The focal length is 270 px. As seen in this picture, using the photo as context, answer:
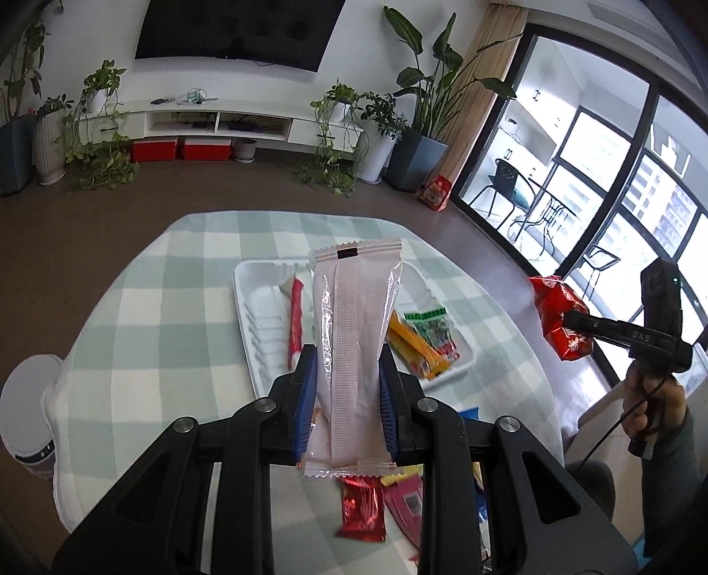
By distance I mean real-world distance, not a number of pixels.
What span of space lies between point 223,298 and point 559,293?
0.391 metres

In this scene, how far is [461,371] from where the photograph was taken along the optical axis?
12.23 inches

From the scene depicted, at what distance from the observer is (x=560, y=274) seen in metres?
1.794

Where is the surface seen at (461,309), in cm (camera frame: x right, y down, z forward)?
(20.6, 4.5, 45.4)

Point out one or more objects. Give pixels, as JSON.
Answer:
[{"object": "white tray", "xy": [261, 354]}]

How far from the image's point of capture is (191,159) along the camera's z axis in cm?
153.9

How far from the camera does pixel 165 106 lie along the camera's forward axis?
113.0 centimetres

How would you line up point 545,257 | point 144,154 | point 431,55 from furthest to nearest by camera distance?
point 545,257 → point 431,55 → point 144,154

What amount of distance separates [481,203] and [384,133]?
1.552 m

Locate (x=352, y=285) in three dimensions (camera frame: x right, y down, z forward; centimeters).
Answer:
(0.3, 0.1, 12.3)

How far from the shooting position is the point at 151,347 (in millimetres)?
228

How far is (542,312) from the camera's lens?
24.6cm

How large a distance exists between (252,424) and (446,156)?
2857 mm

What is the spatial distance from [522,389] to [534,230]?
3.382 m

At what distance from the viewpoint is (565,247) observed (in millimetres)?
2571

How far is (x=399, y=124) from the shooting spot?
74.36 inches

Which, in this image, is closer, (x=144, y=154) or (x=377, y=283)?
(x=377, y=283)

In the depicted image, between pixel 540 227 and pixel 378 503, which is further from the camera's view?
pixel 540 227
